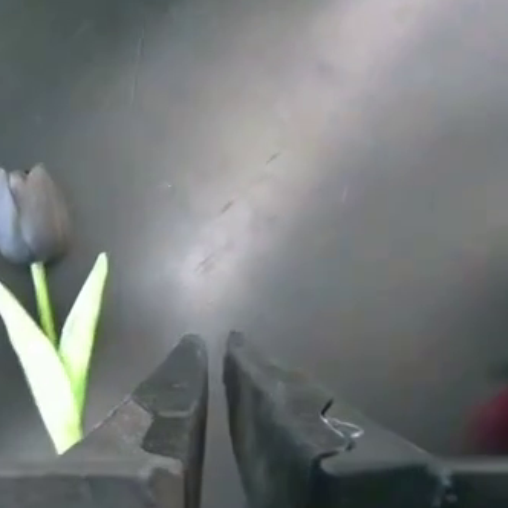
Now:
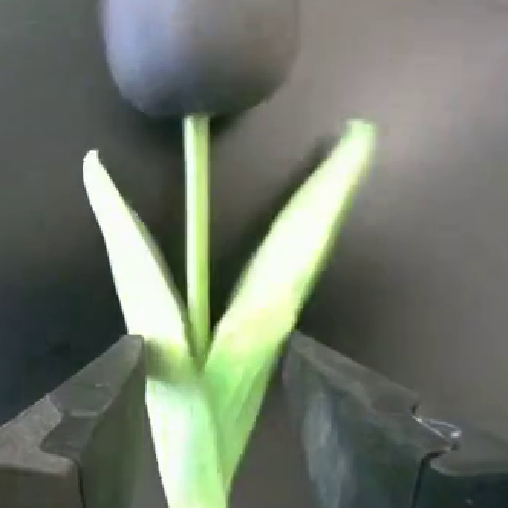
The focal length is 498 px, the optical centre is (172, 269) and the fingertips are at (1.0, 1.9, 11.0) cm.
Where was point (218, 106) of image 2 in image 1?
[46, 258]
